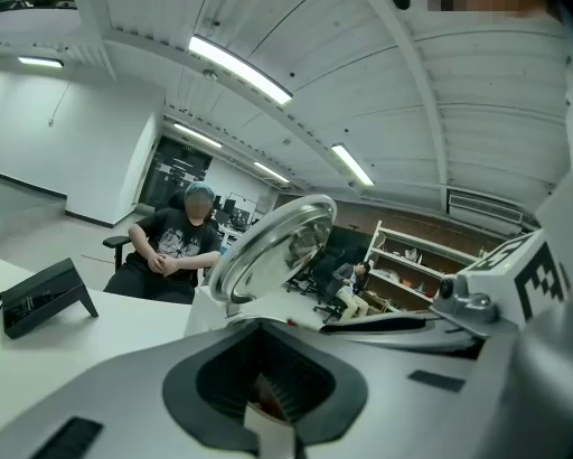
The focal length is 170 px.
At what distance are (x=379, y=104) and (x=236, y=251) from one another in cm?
248.6

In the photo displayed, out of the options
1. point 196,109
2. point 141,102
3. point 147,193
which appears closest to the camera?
point 141,102

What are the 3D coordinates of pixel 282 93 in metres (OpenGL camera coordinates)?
(0.005, 1.465, -1.573)

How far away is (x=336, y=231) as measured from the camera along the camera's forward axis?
166.51 inches

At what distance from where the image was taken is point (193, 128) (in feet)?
11.081

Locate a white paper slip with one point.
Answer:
(272, 445)

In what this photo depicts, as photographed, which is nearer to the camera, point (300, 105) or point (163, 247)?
point (163, 247)

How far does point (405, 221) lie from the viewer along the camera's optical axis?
346.1 centimetres

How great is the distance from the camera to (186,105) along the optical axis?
2.743 metres

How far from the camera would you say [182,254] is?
0.902 m

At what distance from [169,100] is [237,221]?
3039 millimetres

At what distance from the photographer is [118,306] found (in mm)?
262

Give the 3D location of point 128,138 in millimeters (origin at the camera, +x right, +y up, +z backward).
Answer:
(-2756, 1746, -2059)

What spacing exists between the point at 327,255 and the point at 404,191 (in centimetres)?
222.6

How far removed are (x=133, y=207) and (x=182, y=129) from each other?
8.886 feet

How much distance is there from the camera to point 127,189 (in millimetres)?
2538

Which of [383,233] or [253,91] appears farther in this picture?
[383,233]

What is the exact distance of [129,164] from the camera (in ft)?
7.189
